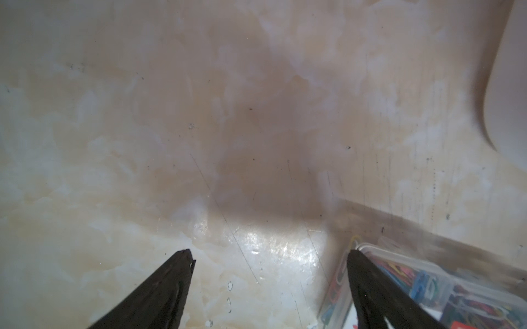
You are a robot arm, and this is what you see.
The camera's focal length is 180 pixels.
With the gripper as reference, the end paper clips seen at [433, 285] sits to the right.
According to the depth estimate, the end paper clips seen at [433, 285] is 0.095 m from the camera.
